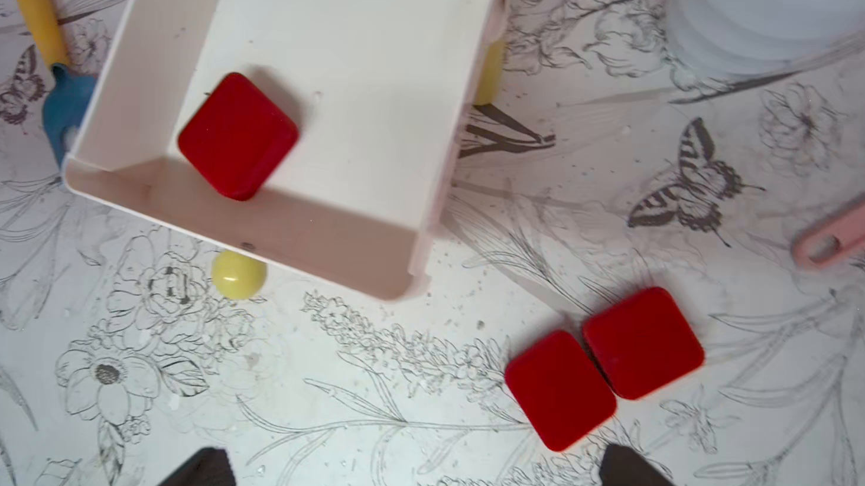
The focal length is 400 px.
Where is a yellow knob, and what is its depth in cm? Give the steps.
Location: (236, 270)
Edge pixels: (229, 298), (244, 256)
Apparent size = √((244 - 229)² + (298 - 256)²) = 45 px
Actual size ≈ 2.3 cm
Depth = focal length · actual size / apparent size = 400 · 2.3 / 45 = 20.4 cm
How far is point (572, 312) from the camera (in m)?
0.28
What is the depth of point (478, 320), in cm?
29.3
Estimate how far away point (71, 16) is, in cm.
39.6
